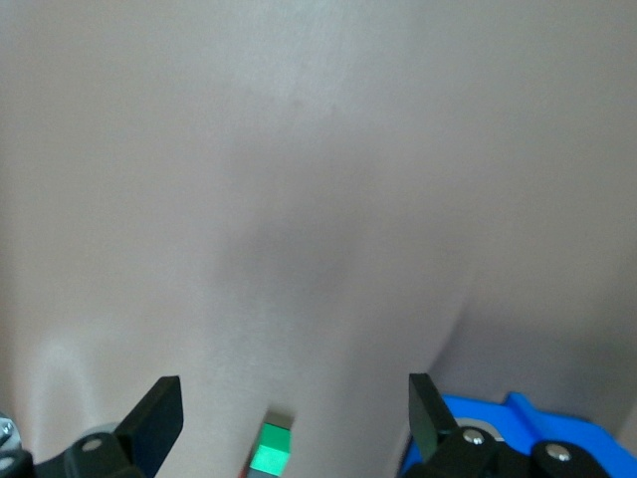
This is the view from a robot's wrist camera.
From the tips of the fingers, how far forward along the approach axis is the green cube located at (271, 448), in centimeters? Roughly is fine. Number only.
26

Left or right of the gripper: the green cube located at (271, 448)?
left

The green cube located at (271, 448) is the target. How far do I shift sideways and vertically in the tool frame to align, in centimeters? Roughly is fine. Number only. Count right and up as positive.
(-4, -21)

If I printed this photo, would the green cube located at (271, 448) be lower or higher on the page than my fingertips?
lower

